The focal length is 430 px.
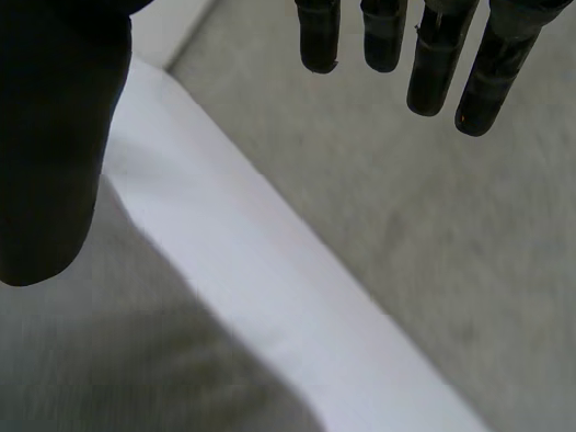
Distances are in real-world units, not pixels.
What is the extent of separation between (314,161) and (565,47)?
39.8cm

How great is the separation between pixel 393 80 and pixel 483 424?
1.730 ft

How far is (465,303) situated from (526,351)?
9.7 centimetres

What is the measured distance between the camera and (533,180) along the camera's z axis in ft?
1.91

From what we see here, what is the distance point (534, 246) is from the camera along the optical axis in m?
0.57

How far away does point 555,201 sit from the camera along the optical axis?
56.5cm

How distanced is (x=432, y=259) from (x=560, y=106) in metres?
0.27

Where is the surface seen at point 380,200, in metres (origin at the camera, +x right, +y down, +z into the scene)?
(0.148, -0.025, 0.687)

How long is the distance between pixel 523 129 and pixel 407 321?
1.055 feet

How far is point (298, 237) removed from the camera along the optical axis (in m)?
0.68

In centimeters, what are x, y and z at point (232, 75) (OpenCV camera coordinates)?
(-10.9, -27.8, 86.0)

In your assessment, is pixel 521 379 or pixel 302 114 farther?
pixel 302 114

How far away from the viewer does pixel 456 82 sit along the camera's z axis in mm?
642

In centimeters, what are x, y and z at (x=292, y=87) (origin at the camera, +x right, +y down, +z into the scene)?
(0.9, -23.3, 78.7)

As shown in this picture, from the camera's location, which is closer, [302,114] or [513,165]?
[513,165]

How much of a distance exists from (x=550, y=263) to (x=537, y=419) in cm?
20.7

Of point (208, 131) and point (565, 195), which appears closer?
point (565, 195)

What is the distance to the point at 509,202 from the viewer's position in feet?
1.95

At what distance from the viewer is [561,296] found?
0.55 meters

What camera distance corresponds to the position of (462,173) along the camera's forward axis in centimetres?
62.8

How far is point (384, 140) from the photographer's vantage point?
69.2 cm
